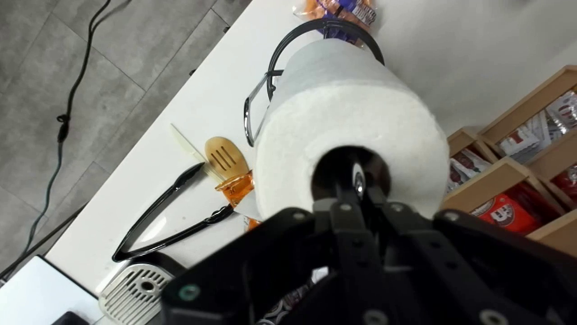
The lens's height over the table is 0.55 m.
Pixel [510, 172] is 0.16 m above the table.
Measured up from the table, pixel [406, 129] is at 0.39 m.
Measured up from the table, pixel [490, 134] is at 0.02 m.
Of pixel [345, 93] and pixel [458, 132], pixel [458, 132] is lower.
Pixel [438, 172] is 0.39 m above the table.
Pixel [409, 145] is 0.39 m above the table.
